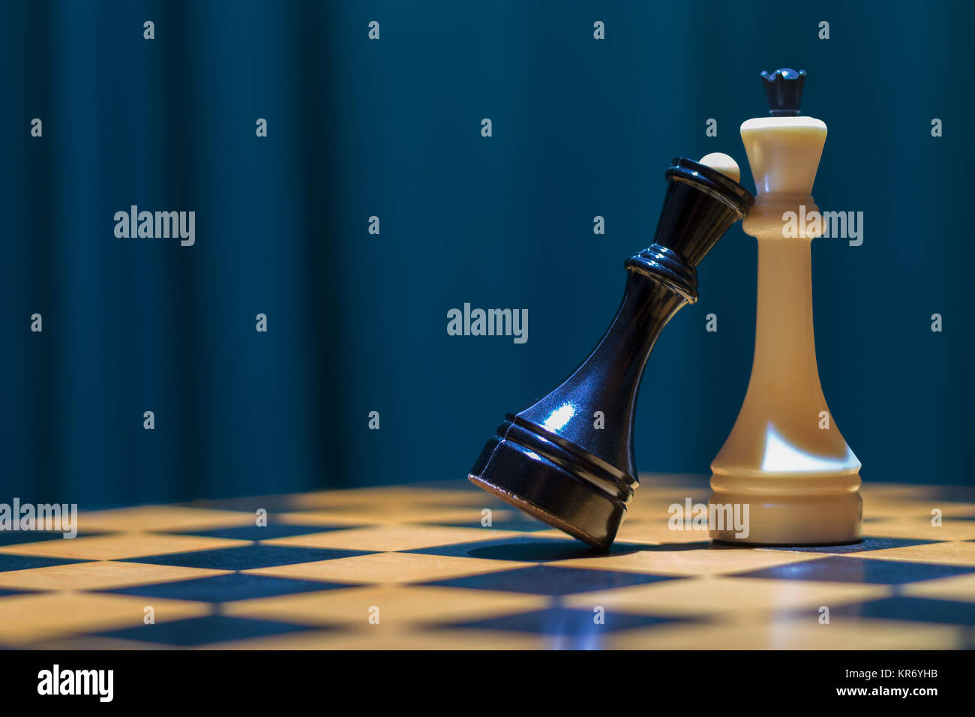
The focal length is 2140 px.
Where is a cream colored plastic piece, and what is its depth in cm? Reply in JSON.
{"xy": [784, 366], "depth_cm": 45.2}
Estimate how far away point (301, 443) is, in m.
0.662
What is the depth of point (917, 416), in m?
0.661
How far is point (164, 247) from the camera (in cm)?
62.9
